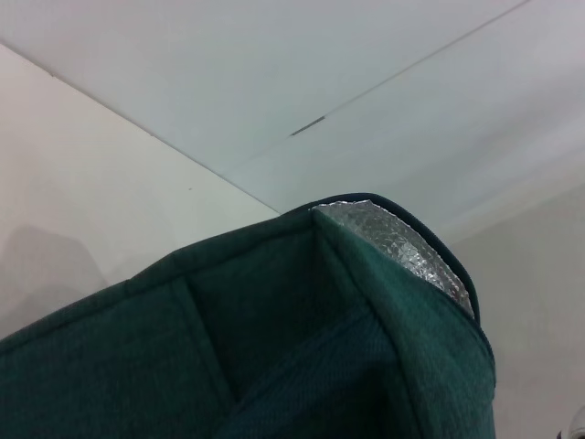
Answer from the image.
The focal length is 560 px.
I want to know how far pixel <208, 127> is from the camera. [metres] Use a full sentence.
The estimated depth of pixel <208, 127> from the camera is 0.55 metres.
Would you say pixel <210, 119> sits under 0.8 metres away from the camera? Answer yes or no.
Yes.
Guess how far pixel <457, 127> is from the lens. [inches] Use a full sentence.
Seen from the camera, pixel <457, 127> lies at a depth of 30 inches.
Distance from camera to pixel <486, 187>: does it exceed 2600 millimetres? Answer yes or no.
No.
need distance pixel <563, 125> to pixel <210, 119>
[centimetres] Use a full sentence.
Pixel <210, 119> lies at a distance from pixel <563, 125> of about 65 centimetres.
